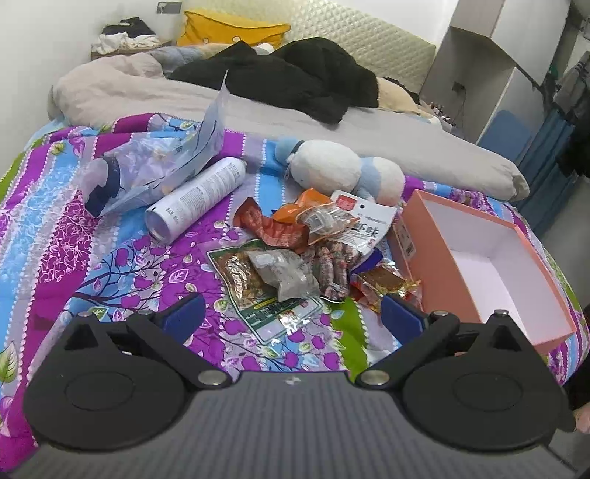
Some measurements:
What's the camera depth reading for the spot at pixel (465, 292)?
0.289 m
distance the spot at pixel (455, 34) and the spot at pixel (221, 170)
2.237 m
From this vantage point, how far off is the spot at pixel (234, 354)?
0.278 m
